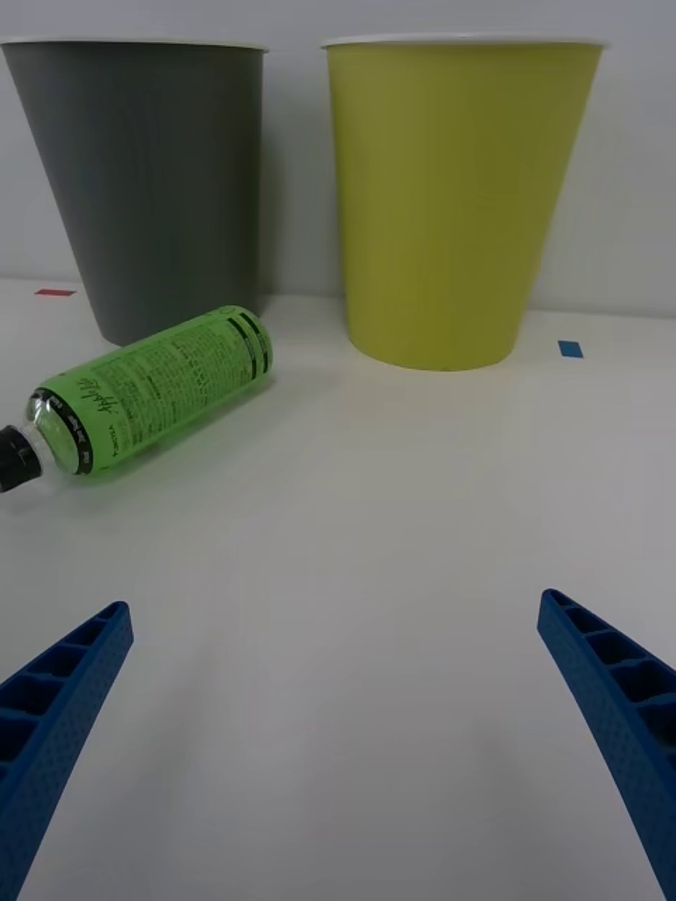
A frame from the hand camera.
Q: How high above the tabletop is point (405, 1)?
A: 263 millimetres
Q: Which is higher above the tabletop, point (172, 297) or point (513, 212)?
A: point (513, 212)
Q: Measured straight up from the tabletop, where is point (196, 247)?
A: 90 millimetres
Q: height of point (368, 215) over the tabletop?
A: 120 millimetres
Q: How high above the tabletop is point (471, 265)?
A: 90 millimetres
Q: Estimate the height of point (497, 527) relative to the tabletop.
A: 0 millimetres
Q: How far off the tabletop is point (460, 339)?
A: 29 millimetres
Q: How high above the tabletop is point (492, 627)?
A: 0 millimetres
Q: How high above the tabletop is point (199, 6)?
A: 261 millimetres
